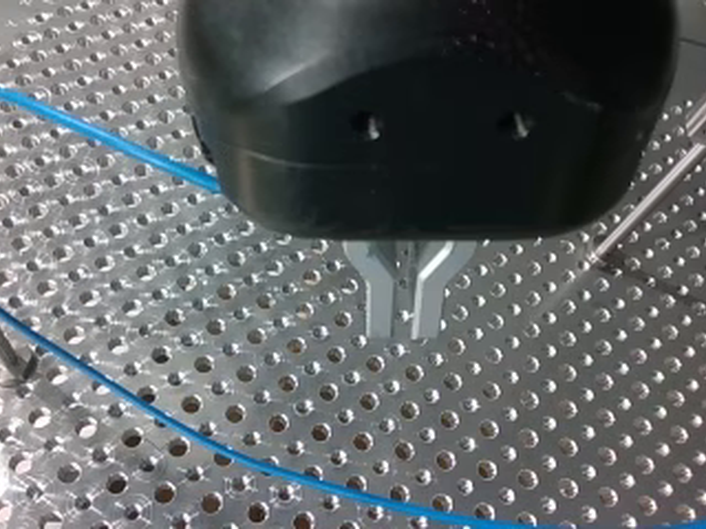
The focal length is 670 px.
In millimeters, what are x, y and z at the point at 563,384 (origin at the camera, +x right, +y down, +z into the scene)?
(108, 62, 344)

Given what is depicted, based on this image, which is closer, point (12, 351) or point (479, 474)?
point (12, 351)

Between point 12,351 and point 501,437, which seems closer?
point 12,351

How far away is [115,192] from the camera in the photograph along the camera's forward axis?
351mm

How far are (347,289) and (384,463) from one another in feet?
0.303

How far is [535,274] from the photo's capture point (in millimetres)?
376

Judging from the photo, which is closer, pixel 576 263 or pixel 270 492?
pixel 270 492

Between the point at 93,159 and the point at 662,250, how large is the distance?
1.080ft

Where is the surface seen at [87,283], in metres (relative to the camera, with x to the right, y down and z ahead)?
(-0.128, 0.009, 0.322)

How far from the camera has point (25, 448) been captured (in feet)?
0.919

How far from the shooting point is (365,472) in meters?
0.301

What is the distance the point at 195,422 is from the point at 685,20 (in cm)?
47.7

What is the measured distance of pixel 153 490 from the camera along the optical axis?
0.281 metres

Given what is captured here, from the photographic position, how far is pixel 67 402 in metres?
0.294

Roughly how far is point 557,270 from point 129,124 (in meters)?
0.253

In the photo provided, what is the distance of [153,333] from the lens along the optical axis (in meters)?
0.316

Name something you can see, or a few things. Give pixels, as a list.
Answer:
- blue cable (102, 378)

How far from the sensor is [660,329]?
37.3 centimetres
